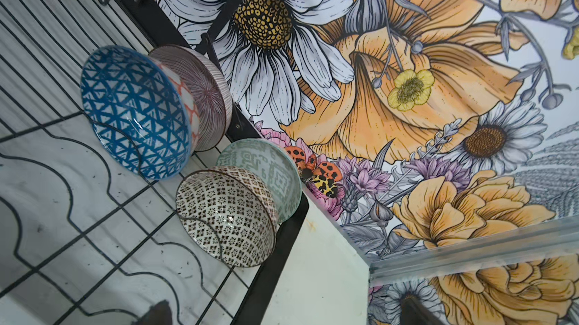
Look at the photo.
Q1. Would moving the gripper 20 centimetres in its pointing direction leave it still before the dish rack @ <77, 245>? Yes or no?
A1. no

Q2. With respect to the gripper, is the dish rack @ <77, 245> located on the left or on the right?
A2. left

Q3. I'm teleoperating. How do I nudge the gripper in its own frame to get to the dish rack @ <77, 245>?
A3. 18.3 centimetres left, 5.3 centimetres down, 10.1 centimetres forward

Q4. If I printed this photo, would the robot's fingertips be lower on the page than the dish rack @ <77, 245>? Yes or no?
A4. yes

